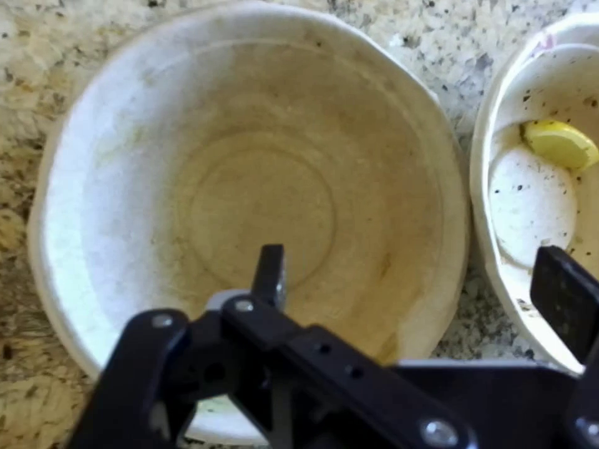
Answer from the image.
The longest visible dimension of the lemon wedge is 55 millimetres.
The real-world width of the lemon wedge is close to 27 millimetres.
